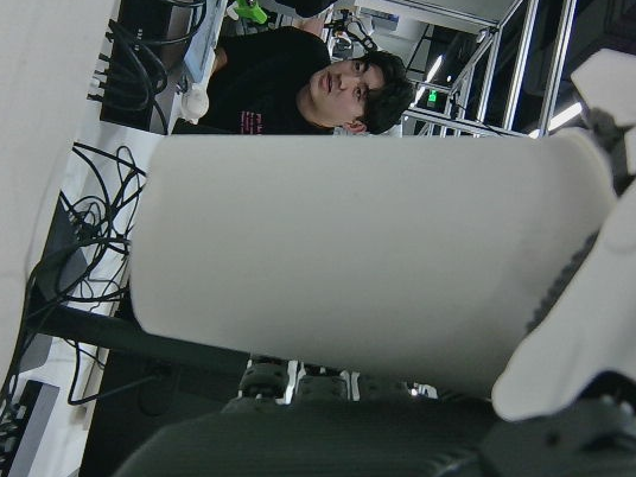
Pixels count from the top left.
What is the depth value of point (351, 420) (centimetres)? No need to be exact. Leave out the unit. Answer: 9
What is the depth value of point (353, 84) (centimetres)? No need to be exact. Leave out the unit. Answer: 140
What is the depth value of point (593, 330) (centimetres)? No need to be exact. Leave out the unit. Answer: 8
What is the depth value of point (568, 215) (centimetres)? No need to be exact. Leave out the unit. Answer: 11
